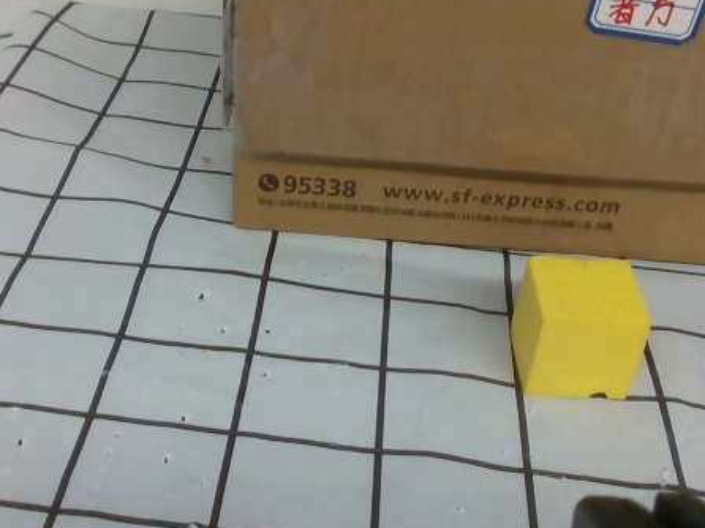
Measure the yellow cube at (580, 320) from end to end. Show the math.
Real size ≈ 4.7 cm
Edges: (577, 395), (584, 259)
Size in pixels = √((584 − 577)² + (395 − 259)²) = 136 px
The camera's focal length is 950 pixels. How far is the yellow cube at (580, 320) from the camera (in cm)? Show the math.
Depth = focal length × real size / size in pixels = 950 × 4.7 / 136 = 32.8 cm
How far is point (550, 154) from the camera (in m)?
0.36
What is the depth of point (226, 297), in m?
0.36
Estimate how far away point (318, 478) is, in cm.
29.8
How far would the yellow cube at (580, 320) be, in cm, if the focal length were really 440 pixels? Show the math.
Depth = focal length × real size / size in pixels = 440 × 4.7 / 136 = 15.2 cm
